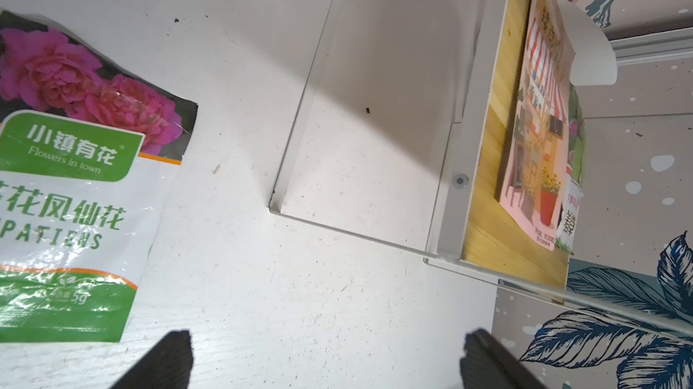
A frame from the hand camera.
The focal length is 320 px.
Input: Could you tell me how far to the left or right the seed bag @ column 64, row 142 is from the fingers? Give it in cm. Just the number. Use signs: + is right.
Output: -13.9
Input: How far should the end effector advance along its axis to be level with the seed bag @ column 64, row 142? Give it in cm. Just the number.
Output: 9.4
